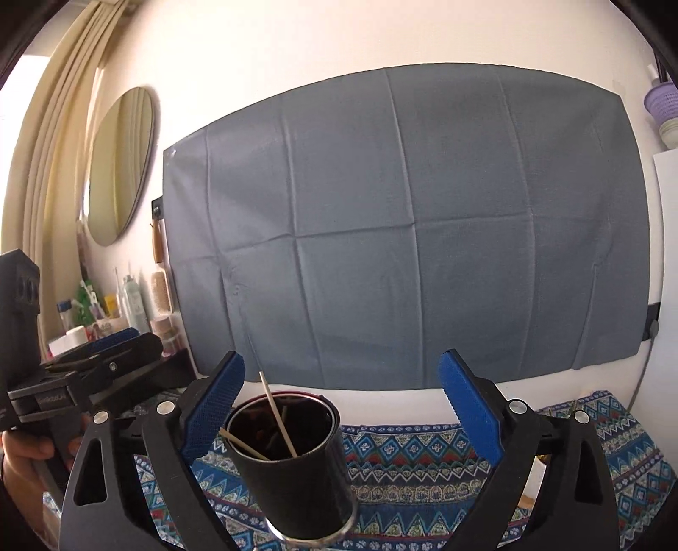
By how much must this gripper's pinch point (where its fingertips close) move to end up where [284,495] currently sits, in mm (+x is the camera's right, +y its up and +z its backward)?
(-45, -138, -28)

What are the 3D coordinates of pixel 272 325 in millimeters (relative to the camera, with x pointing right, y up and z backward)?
(-134, -87, -512)

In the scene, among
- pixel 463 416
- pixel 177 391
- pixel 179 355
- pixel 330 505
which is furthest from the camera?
pixel 179 355

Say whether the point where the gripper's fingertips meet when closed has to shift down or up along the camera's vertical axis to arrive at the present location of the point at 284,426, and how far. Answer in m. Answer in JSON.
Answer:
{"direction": "down", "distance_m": 0.112}

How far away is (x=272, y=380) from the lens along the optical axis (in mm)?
549

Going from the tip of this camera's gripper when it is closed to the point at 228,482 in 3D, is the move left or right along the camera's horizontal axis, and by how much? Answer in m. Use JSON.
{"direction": "left", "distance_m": 0.160}

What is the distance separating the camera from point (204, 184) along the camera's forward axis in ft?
1.640

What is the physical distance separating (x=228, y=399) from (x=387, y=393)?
1.443 ft

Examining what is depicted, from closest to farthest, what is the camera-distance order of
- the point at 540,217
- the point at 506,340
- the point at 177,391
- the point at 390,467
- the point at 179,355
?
1. the point at 390,467
2. the point at 540,217
3. the point at 506,340
4. the point at 177,391
5. the point at 179,355

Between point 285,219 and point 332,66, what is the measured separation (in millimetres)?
325

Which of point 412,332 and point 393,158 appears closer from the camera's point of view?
point 393,158

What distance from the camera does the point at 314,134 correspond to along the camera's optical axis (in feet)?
1.365

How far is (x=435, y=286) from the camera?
409mm

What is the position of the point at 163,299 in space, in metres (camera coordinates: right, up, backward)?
(-0.461, -0.046, -0.577)

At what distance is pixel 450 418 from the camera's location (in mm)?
370

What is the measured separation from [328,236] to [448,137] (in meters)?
0.270

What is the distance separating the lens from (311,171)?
431 mm

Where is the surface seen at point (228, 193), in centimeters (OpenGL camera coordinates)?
(-22.9, 18.5, -48.6)

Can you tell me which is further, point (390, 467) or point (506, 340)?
point (506, 340)

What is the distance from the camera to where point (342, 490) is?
189 mm

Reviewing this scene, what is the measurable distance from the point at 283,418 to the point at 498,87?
60.4 cm

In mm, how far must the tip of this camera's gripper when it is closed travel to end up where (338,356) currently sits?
371

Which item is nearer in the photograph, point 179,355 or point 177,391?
point 177,391

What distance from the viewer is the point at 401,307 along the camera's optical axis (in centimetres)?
43.2

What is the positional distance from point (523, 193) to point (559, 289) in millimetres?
184

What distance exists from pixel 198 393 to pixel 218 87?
67.2 cm

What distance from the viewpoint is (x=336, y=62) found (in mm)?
373
